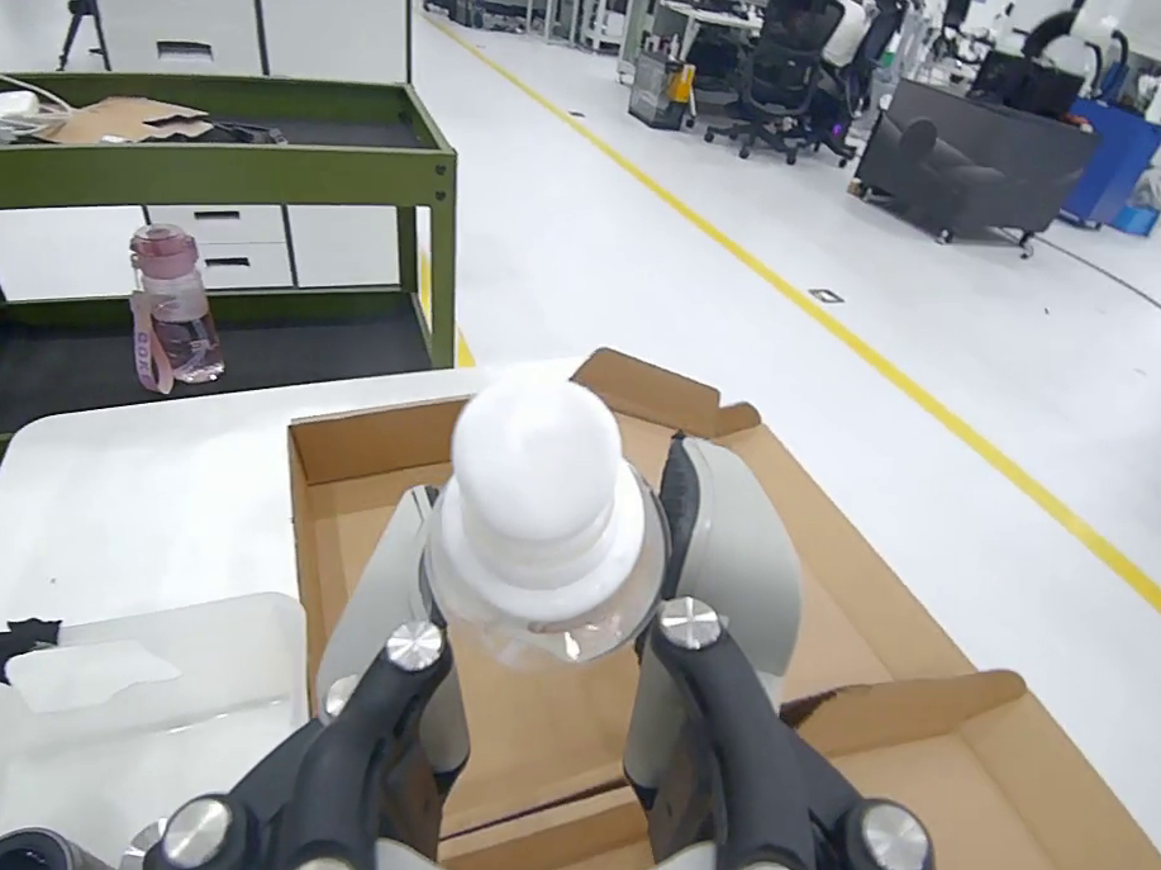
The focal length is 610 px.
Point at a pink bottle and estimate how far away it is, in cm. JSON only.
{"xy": [175, 318], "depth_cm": 82.4}
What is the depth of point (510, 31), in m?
5.67
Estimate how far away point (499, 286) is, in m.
2.05
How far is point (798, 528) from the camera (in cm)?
55.2
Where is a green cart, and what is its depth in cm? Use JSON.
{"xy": [122, 185], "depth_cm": 55.7}
